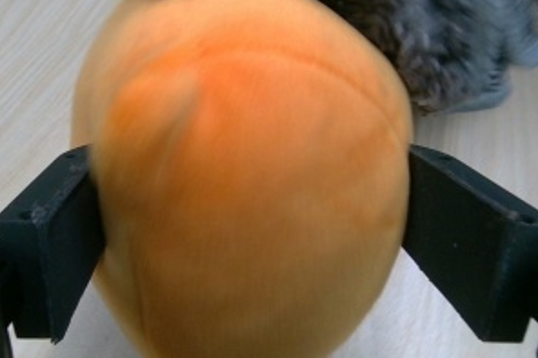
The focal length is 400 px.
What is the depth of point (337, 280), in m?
0.078
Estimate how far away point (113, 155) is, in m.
0.074
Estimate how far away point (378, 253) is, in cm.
8.3
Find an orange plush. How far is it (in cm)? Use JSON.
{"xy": [244, 113], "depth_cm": 7.0}
